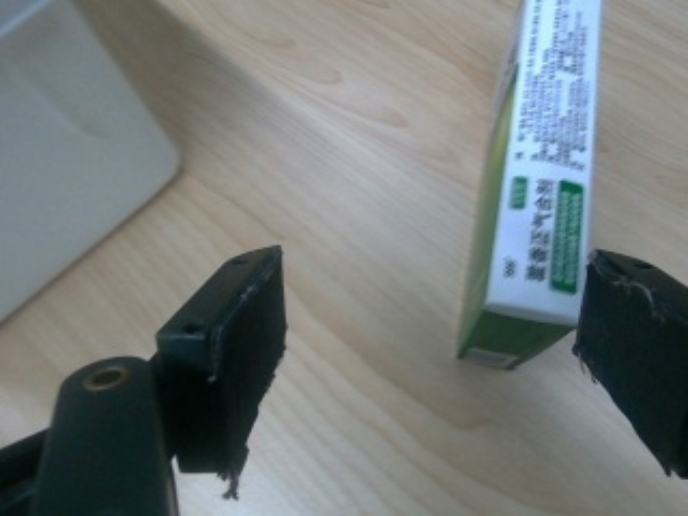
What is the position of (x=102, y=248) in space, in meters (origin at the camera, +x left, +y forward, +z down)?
(0.125, 0.254, -0.005)

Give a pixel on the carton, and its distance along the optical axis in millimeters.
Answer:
(534, 181), 140 millimeters

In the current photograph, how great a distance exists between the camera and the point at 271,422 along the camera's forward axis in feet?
0.70

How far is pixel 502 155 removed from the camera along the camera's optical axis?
16.1cm

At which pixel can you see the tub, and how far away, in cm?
[26,162], 19.0 cm

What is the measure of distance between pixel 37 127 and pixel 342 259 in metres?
0.14

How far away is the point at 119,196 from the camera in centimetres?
23.8

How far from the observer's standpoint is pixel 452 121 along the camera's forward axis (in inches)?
10.24

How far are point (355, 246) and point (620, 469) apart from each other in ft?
0.51

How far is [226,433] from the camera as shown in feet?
0.24

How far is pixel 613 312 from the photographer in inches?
3.25

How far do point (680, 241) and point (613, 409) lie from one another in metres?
0.09

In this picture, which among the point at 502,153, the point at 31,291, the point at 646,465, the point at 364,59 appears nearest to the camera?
the point at 502,153

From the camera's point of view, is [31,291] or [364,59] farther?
[364,59]

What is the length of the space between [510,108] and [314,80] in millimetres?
153

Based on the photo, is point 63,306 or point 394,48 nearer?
point 63,306

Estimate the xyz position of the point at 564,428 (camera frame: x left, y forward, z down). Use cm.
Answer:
(-9.7, 19.8, 7.6)

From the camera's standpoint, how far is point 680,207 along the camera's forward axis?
8.94 inches

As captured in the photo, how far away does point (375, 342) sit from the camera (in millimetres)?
221
